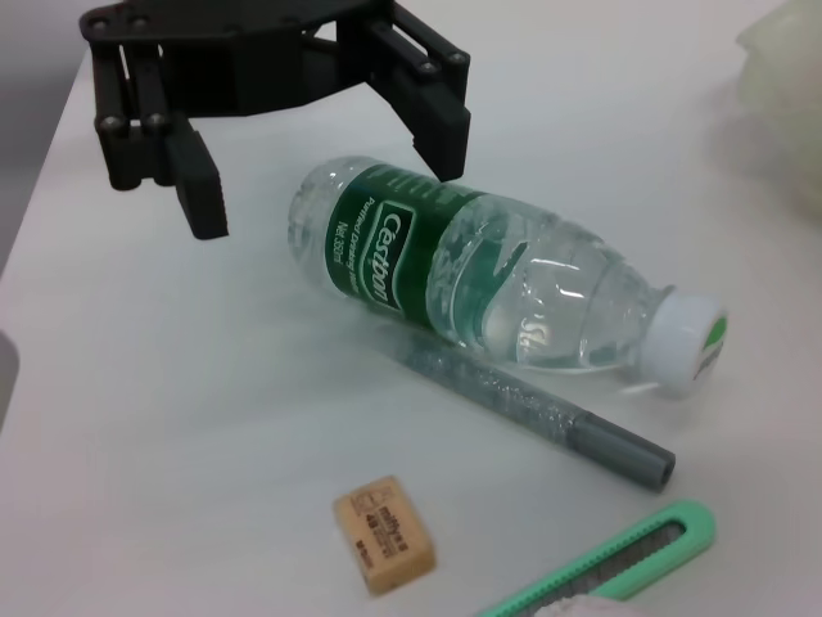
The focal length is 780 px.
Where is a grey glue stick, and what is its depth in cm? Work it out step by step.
Pixel: (533, 405)
Edge pixels: (514, 421), (532, 386)
Size in pixels = sqrt((532 - 514)^2 + (421 - 386)^2) = 39 px
Real size ≈ 1.4 cm
Depth = focal length * real size / size in pixels = 780 * 1.4 / 39 = 28.0 cm
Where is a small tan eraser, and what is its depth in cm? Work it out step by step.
Pixel: (383, 535)
Edge pixels: (364, 486), (408, 581)
Size in pixels = sqrt((408 - 364)^2 + (581 - 486)^2) = 105 px
Real size ≈ 3.3 cm
Depth = focal length * real size / size in pixels = 780 * 3.3 / 105 = 24.5 cm
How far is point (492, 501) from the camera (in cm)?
25.7
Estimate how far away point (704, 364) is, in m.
0.251
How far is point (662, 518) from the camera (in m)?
0.234
